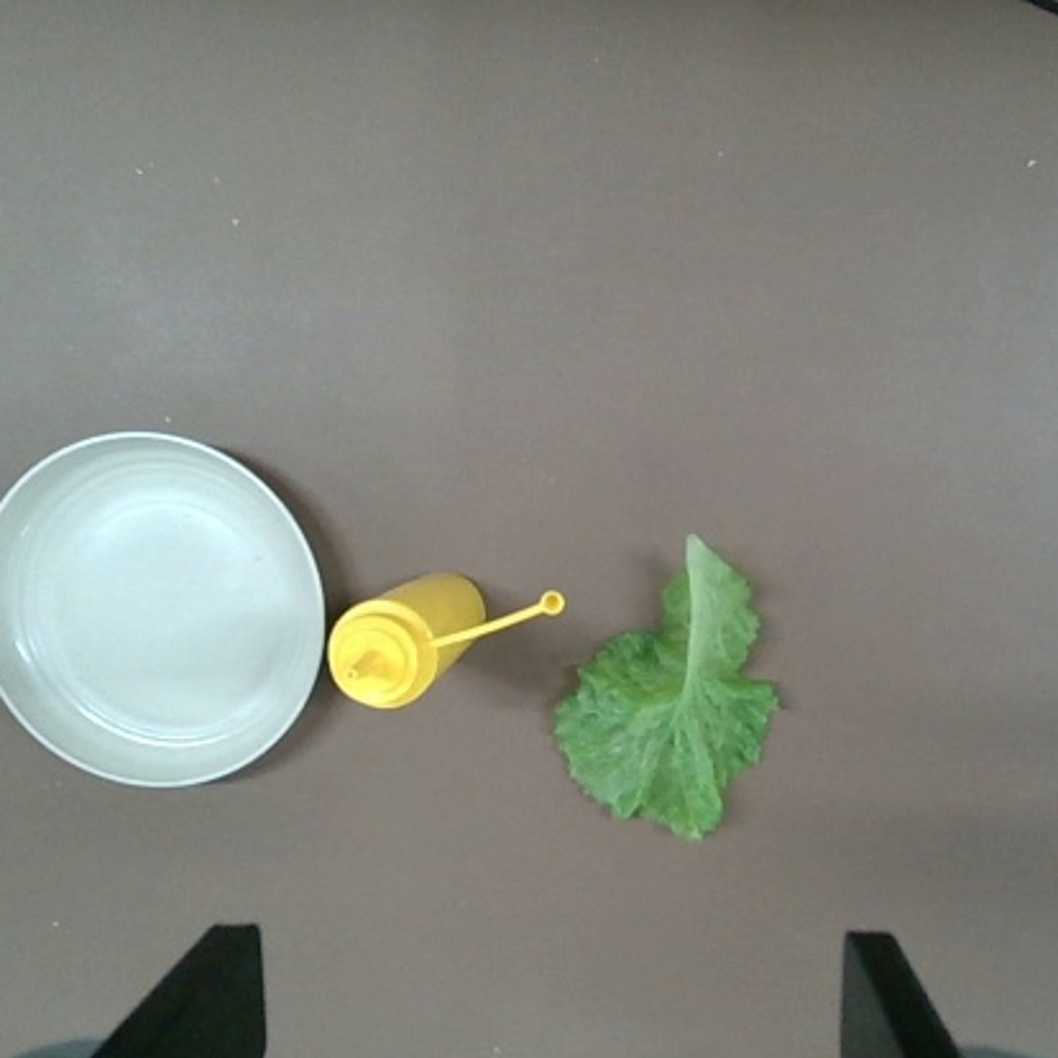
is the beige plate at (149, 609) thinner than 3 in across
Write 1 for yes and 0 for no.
0
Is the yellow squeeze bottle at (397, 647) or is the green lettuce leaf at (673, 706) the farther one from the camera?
The farther one is the green lettuce leaf.
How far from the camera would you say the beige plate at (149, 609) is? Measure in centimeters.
Close to 56.5 cm.
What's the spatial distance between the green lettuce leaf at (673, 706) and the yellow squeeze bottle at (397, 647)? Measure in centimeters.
About 18.0 cm.
